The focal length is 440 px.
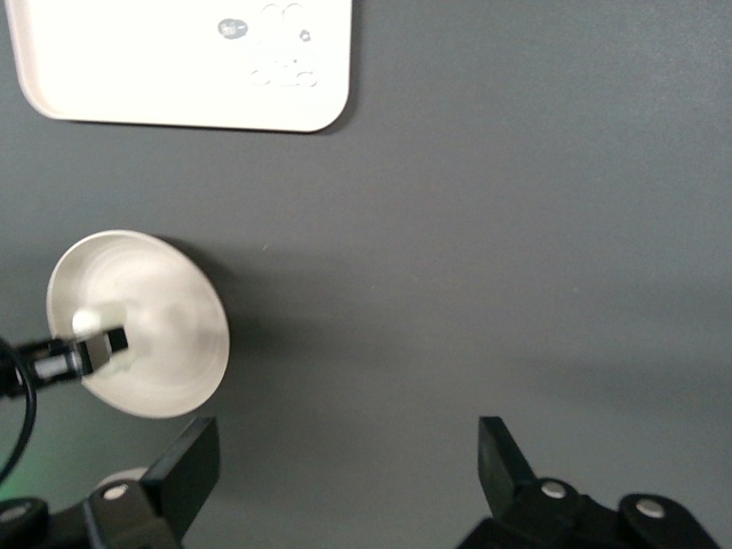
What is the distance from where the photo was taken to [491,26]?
1.098ft

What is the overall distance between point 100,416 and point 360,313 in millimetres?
346

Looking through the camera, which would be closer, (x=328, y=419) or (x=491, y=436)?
(x=491, y=436)

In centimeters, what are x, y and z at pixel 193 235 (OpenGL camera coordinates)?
(-16.9, 4.0, -42.5)

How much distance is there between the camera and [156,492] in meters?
0.12

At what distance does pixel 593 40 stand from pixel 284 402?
420 mm

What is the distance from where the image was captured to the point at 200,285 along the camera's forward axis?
0.43m

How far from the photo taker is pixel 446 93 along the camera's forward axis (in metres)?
0.35

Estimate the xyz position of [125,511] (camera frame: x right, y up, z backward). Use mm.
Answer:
(-56, -54, -100)

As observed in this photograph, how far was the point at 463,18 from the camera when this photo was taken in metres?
0.34

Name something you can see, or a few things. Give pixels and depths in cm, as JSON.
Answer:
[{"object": "plate", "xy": [148, 331], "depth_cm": 46.1}, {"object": "tray", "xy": [184, 56], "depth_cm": 37.8}]

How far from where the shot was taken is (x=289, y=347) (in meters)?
0.44

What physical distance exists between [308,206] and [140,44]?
0.662 feet

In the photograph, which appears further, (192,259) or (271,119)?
(192,259)

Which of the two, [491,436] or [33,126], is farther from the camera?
[33,126]

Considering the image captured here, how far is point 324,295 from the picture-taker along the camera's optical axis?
0.42m

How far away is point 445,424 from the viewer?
43.5 cm

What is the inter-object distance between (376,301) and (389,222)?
75mm
